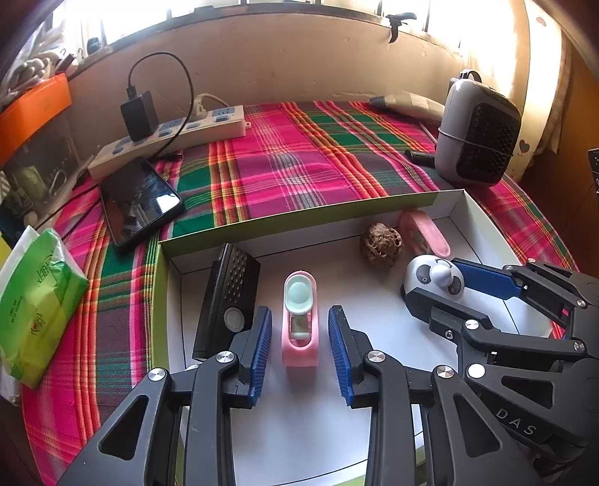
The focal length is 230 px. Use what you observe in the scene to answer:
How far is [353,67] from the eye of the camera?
0.357 m

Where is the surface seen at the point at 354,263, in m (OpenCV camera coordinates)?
(0.038, 0.006, 0.155)

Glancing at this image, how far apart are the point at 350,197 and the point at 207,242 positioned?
0.423 feet

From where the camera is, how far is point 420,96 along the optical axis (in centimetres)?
32.0

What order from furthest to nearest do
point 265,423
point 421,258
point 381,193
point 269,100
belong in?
point 269,100 > point 381,193 > point 421,258 > point 265,423

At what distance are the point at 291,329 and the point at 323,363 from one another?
0.031m

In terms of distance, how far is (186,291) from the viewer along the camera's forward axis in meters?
0.139

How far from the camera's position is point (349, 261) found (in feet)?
0.508

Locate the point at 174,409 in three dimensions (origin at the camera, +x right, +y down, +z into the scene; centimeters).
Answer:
(-4.5, 5.6, 6.0)

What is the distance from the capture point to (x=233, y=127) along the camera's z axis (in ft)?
0.845

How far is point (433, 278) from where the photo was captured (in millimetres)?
126

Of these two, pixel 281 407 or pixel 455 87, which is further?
pixel 455 87

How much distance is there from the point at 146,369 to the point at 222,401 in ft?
0.268

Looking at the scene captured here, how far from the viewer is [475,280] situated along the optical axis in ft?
0.407

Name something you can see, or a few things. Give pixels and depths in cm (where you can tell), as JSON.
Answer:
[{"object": "phone", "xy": [138, 197], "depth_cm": 18.5}, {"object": "green tissue pack", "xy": [33, 303]}, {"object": "brown carved ball", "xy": [381, 245], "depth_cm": 13.4}, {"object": "black remote", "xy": [226, 299], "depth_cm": 11.0}]

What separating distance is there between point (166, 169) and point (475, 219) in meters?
0.329

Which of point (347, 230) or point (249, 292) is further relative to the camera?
point (347, 230)

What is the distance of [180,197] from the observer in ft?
0.600
